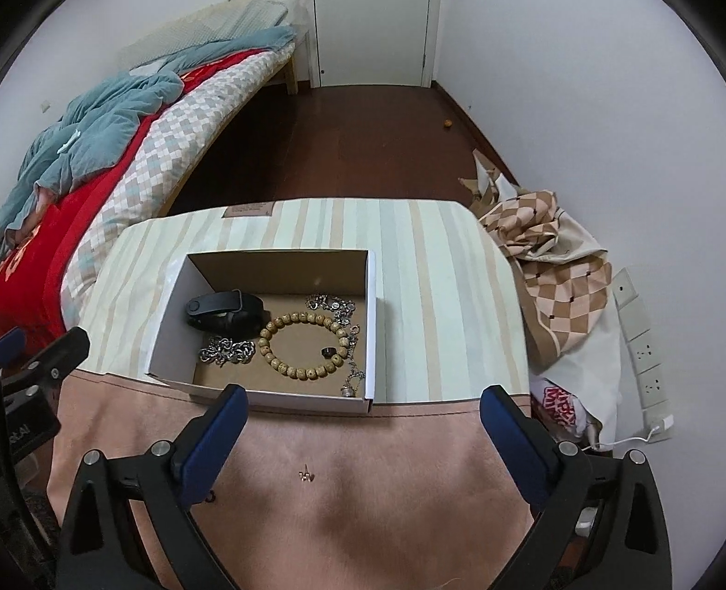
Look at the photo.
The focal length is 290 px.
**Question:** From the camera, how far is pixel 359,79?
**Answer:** 1.717 meters

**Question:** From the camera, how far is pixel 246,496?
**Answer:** 0.183 meters

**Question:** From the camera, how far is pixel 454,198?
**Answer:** 1.034 meters

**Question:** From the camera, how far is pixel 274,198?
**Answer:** 1.025 meters

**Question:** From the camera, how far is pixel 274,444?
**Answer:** 0.209 meters

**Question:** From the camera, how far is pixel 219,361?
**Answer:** 0.244 meters

